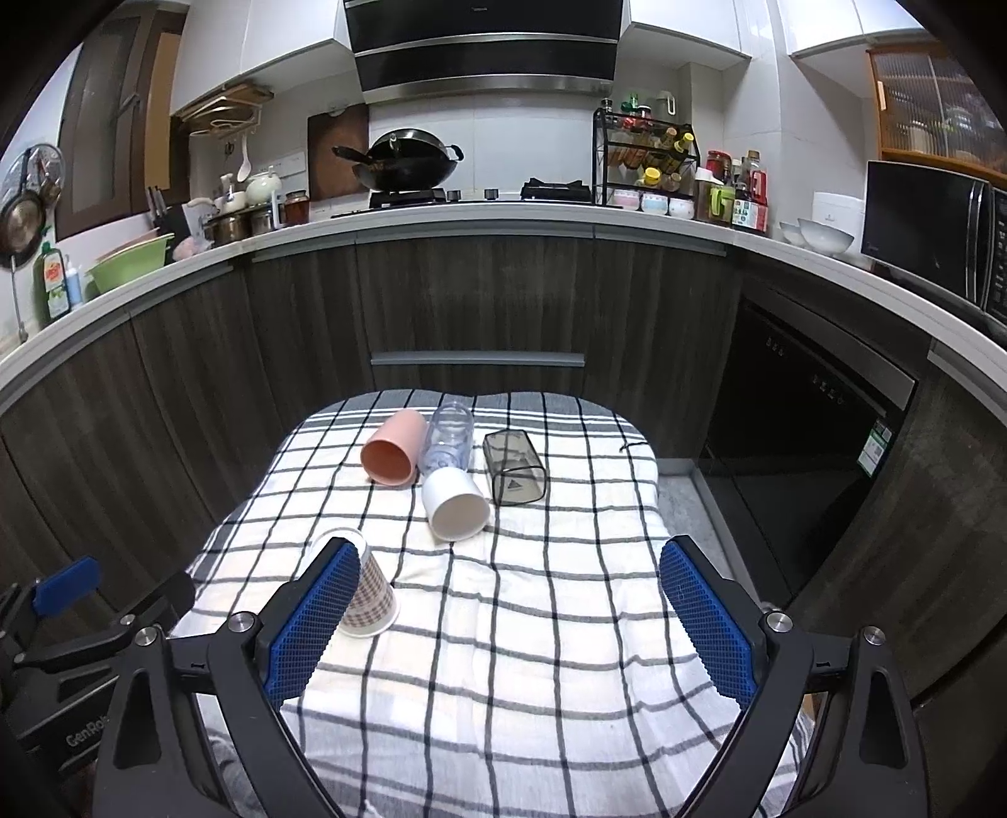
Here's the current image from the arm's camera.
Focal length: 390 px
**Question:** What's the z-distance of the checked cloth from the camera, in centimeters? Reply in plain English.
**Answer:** Looking through the camera, the checked cloth is about 29.1 cm away.

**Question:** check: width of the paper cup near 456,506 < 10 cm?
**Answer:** Yep

